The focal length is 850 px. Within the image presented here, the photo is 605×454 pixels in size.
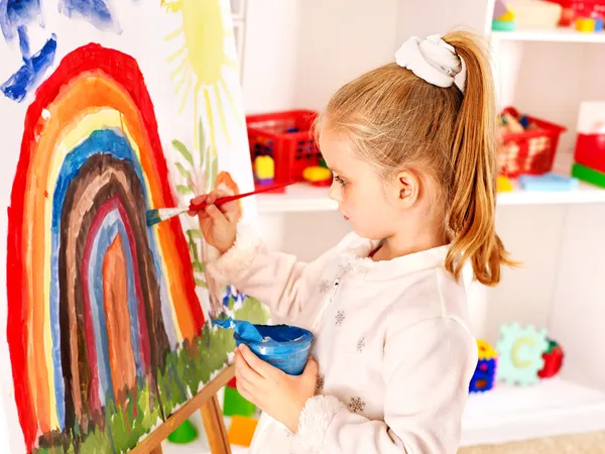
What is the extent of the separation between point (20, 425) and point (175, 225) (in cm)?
43

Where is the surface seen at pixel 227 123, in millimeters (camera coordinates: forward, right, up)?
(1422, -126, 173)

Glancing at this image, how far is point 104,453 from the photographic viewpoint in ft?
3.50

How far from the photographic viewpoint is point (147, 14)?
1176 mm

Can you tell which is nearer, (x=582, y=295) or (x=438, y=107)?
(x=438, y=107)

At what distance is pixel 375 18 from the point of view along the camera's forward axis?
218 cm

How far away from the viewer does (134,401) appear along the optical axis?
3.72ft

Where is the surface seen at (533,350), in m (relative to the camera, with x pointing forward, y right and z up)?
(2.44, 0.67, -0.36)

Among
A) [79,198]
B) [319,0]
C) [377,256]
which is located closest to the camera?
[79,198]

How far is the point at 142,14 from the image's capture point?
1162mm

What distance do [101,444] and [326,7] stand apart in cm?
139

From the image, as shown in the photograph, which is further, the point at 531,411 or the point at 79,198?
the point at 531,411

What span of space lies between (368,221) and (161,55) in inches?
15.0

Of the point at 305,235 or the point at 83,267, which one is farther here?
the point at 305,235

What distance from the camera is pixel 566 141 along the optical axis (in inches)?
99.1

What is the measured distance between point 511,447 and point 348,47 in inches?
44.9

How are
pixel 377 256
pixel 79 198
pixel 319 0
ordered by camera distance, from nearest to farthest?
1. pixel 79 198
2. pixel 377 256
3. pixel 319 0

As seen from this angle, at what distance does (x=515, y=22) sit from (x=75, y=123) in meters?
1.43

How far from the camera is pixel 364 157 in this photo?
1.17 metres

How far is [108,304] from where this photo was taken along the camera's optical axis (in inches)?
43.1

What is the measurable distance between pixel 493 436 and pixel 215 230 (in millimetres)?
1278

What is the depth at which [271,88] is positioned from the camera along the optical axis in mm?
2127

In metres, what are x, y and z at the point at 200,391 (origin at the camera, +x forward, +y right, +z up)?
(1.30, -0.16, -0.25)
